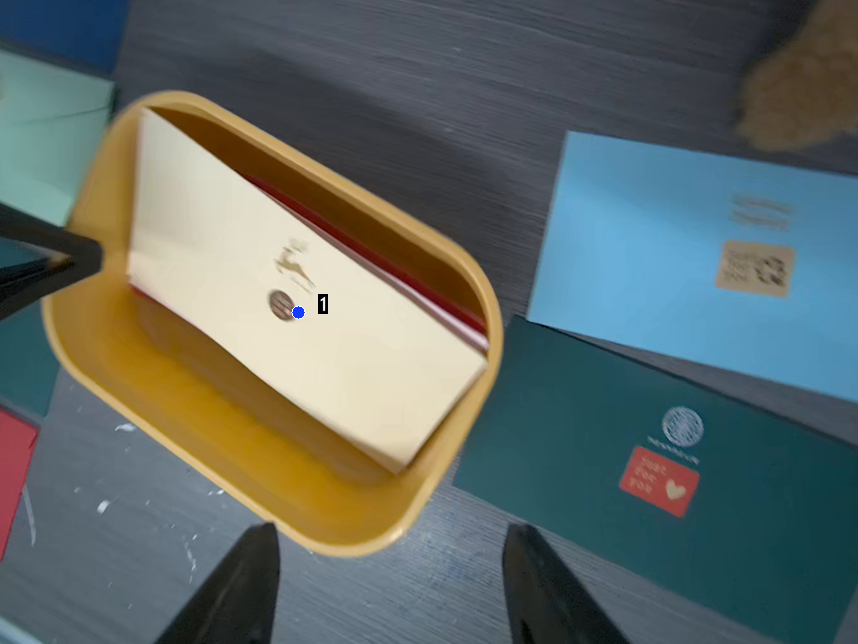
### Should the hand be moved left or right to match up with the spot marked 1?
left

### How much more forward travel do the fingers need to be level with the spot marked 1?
That'd be 15.0 cm.

